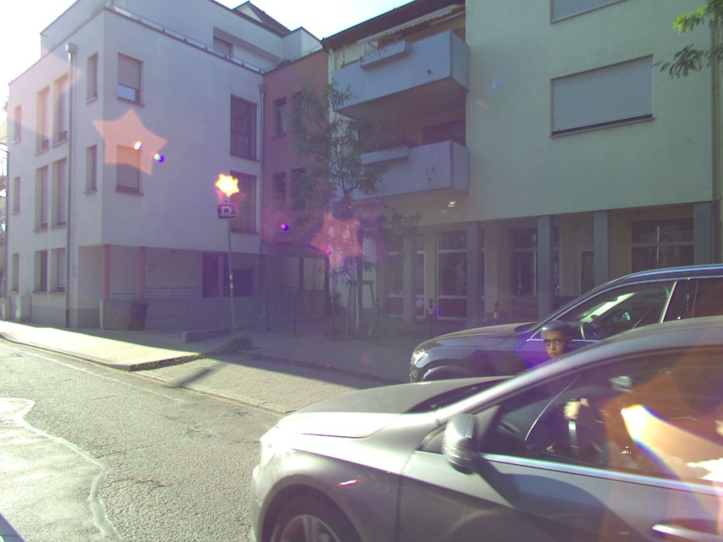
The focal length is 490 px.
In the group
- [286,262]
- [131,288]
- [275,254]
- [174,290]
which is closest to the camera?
[131,288]

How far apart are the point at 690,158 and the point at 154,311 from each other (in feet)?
52.4

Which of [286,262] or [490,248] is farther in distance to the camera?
[286,262]

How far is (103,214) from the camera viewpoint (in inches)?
613

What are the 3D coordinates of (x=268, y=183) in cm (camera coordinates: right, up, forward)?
(-382, 347, 2008)

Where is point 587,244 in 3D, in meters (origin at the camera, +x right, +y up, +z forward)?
(6.17, 0.70, 13.21)

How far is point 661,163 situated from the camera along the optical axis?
33.9ft

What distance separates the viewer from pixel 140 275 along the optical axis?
16625 mm

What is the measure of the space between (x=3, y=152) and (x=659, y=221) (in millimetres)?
25694

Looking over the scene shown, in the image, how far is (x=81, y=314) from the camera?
1665 cm

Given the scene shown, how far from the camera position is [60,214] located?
719 inches

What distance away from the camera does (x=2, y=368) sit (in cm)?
928

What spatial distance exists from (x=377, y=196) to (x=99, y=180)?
9010 mm

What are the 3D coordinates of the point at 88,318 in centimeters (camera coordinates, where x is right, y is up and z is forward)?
(-926, -156, 1681)

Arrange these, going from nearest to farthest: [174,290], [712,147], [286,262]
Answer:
[712,147] < [174,290] < [286,262]

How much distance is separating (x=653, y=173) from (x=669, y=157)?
42 cm

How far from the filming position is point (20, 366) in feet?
31.4

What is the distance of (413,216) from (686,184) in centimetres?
670

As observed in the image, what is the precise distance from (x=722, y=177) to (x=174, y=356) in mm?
11847

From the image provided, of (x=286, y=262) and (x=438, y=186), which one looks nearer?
(x=438, y=186)

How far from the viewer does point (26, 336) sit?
51.3 ft

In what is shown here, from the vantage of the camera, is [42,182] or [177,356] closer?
[177,356]

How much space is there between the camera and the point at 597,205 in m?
11.1
